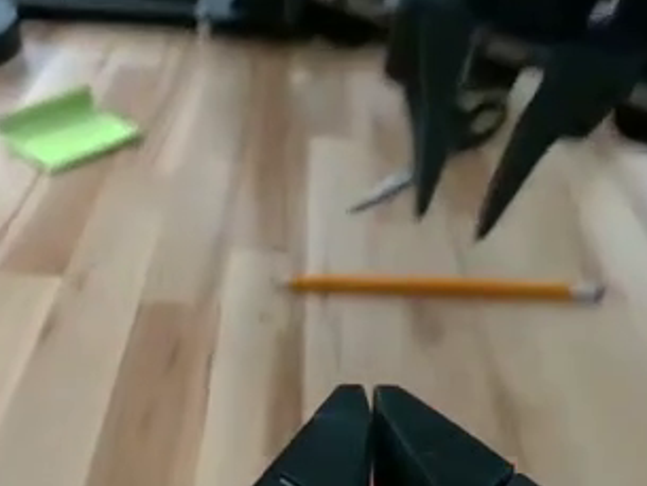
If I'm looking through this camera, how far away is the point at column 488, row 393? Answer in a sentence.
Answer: The point at column 488, row 393 sits 33.5 centimeters from the camera.
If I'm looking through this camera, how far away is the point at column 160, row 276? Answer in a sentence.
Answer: The point at column 160, row 276 sits 38.9 centimeters from the camera.
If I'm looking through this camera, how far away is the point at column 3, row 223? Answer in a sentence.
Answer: The point at column 3, row 223 sits 41.9 centimeters from the camera.
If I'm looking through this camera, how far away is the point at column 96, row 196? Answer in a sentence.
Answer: The point at column 96, row 196 sits 45.0 centimeters from the camera.
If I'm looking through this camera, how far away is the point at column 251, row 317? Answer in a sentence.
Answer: The point at column 251, row 317 sits 36.8 centimeters from the camera.
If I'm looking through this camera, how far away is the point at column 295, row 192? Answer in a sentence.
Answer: The point at column 295, row 192 sits 46.8 centimeters from the camera.
